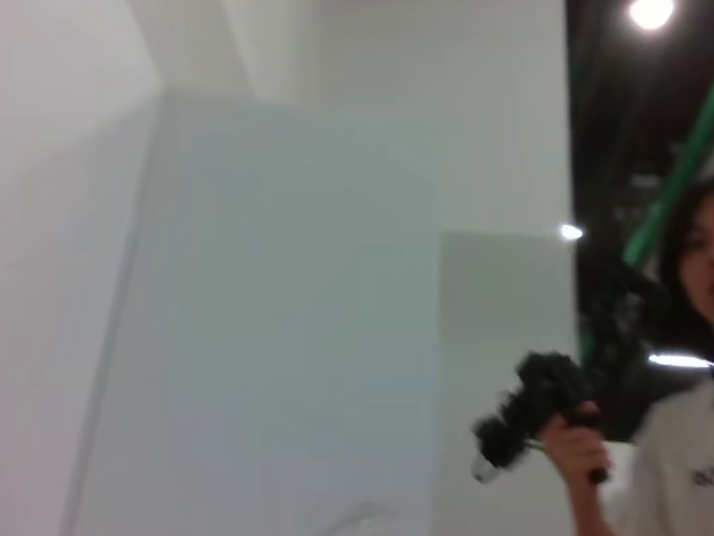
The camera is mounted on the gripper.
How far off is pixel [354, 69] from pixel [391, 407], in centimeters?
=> 170.4 centimeters
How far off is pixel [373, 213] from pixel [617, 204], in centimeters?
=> 420.1 centimeters
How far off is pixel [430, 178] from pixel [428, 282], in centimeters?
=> 15.5 centimeters
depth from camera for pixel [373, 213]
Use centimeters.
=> 103.4 centimeters
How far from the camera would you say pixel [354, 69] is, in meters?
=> 2.429 meters
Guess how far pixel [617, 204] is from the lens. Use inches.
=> 193.5 inches
